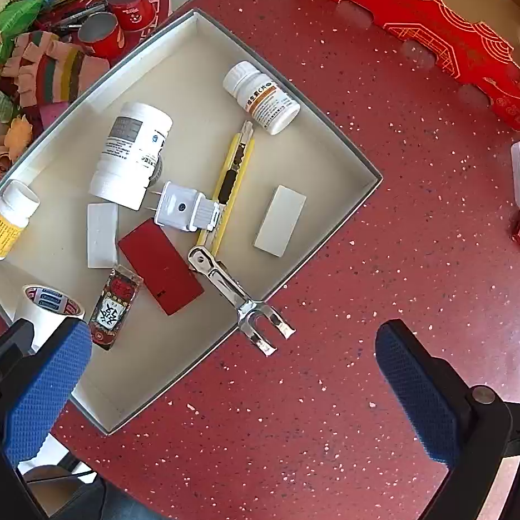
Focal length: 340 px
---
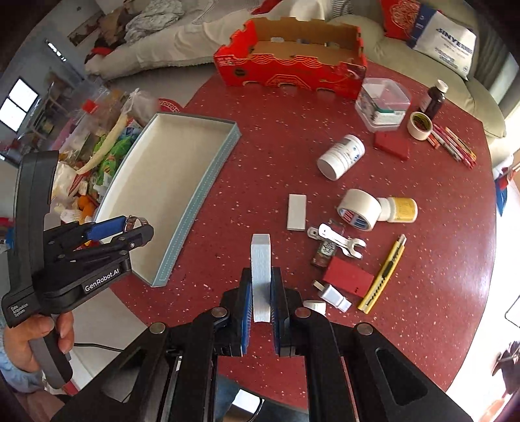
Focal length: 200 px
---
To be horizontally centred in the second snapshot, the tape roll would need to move left.
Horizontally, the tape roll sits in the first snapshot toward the left.
